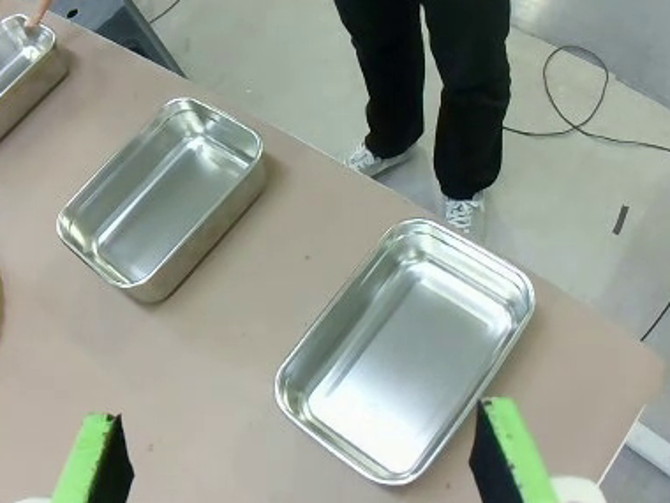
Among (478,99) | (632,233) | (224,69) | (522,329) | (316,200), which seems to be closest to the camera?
(522,329)

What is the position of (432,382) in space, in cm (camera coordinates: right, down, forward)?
(7.8, 10.2, 49.5)

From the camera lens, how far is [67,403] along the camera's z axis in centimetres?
52.2

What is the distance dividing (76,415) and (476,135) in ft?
2.789

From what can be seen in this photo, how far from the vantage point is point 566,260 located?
4.536 feet

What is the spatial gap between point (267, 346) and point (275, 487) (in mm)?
116

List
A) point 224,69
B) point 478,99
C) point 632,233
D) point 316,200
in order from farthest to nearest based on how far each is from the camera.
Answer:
1. point 224,69
2. point 632,233
3. point 478,99
4. point 316,200

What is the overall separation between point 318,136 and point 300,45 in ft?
1.116

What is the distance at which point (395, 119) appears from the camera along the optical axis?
1.304 metres

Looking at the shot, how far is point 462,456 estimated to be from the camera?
45.6cm

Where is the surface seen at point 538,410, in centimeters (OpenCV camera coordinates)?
(15.6, 11.8, 46.1)

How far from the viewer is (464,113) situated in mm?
1080

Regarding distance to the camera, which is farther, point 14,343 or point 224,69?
point 224,69

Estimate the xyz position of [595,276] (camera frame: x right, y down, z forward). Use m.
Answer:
(0.578, 0.053, 1.349)

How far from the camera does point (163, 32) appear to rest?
1.902 m

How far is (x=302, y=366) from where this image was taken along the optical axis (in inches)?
18.88

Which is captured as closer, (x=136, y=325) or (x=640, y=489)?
(x=136, y=325)

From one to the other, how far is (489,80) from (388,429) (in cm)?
70.5

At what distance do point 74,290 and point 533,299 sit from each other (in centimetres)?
40.4

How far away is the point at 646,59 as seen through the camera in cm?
158.1

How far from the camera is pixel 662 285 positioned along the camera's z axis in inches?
51.24

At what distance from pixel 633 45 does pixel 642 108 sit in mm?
230

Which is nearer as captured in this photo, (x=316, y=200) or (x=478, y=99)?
(x=316, y=200)
